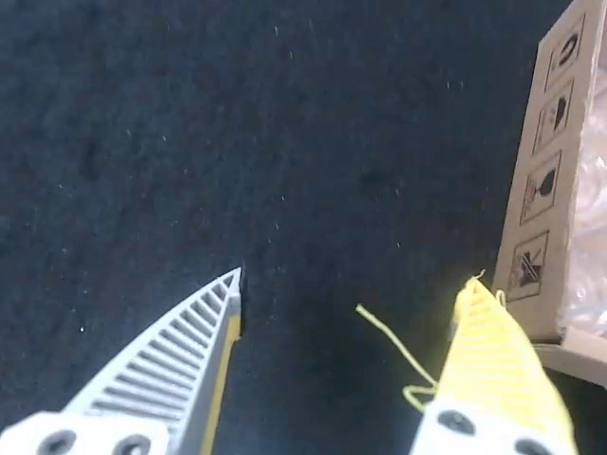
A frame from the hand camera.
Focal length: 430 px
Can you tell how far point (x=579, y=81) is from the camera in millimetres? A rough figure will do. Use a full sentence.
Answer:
From where the picture was taken, point (x=579, y=81) is about 155 millimetres away.
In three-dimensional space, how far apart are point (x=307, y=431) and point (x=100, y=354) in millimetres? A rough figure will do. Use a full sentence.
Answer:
Point (x=307, y=431) and point (x=100, y=354) sit about 82 millimetres from each other.
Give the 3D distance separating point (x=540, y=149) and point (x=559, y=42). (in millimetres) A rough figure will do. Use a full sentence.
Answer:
From point (x=540, y=149) to point (x=559, y=42) it is 54 millimetres.
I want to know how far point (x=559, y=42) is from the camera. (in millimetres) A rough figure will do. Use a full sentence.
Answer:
The camera is separated from point (x=559, y=42) by 186 millimetres.
